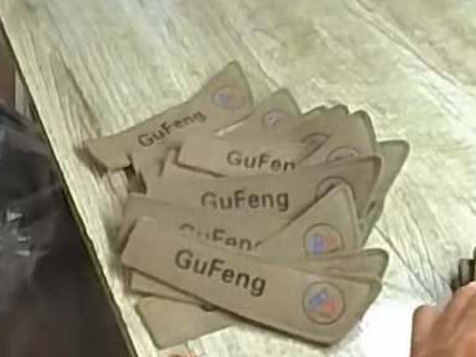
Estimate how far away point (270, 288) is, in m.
0.467
